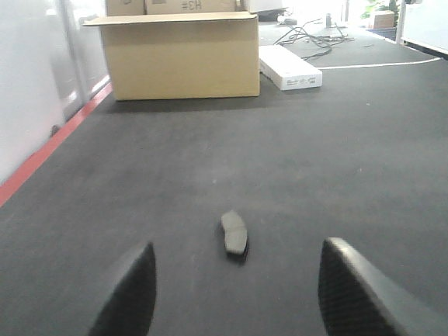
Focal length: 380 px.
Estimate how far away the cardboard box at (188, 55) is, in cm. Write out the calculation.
Real span ≈ 44.5 cm
Edge pixels: (106, 58), (257, 53)
Span in the image = √((257 − 106)² + (58 − 53)²) = 151 px
Depth = focal length × real span / span in the image = 380 × 44.5 / 151 = 112.0 cm
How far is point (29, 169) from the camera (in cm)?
79.5
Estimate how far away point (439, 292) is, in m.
0.44
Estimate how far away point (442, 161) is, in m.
0.74
